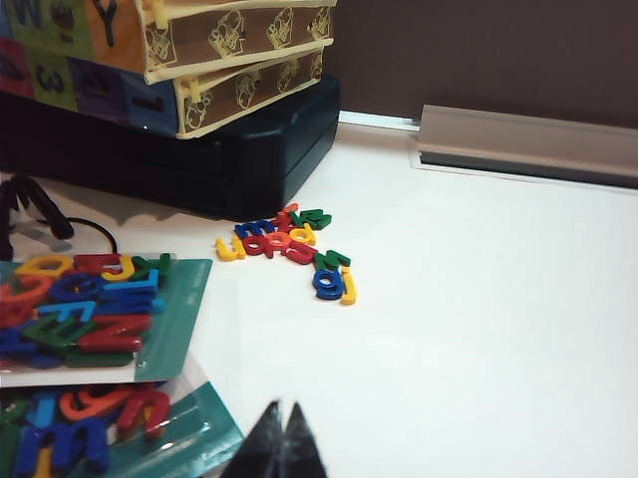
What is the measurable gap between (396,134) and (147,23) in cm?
45.4

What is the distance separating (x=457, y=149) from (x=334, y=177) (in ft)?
0.721

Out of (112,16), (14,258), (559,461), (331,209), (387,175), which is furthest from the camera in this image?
(387,175)

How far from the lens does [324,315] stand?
1.087 ft

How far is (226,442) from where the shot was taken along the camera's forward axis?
8.82 inches

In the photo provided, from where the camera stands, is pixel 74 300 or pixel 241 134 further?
pixel 241 134

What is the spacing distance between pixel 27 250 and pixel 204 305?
162mm

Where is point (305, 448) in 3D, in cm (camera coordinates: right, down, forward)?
(-0.4, 3.7, 8.1)

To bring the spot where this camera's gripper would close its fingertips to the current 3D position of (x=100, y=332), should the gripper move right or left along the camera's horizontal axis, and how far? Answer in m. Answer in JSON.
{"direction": "left", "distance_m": 0.111}

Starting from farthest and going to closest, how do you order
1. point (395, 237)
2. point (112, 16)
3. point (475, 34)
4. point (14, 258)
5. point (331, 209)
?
point (475, 34), point (331, 209), point (395, 237), point (14, 258), point (112, 16)

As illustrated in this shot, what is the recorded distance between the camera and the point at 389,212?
47.5 cm

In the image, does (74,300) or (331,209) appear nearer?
(74,300)

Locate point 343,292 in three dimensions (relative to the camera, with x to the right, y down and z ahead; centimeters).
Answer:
(1.2, 4.0, 35.0)

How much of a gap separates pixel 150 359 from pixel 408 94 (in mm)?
554

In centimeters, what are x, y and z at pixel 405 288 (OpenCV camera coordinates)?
(6.3, 3.9, 36.7)

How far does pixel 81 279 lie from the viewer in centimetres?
28.7

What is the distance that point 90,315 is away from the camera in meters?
0.253

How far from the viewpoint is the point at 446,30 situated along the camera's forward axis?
0.618 metres

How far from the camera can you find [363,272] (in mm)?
381

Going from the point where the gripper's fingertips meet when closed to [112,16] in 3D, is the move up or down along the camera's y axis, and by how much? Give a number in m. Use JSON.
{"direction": "up", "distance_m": 0.186}

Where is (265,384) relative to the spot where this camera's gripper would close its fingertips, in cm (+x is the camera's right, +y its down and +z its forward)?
(-2.8, 5.0, 17.9)

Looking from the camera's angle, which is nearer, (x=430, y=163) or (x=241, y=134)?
(x=241, y=134)

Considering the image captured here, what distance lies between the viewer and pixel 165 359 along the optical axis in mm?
240

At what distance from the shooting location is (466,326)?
1.098 feet

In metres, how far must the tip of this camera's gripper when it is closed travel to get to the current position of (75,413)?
0.166

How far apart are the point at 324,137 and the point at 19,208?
32.5 cm

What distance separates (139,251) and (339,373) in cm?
20.4
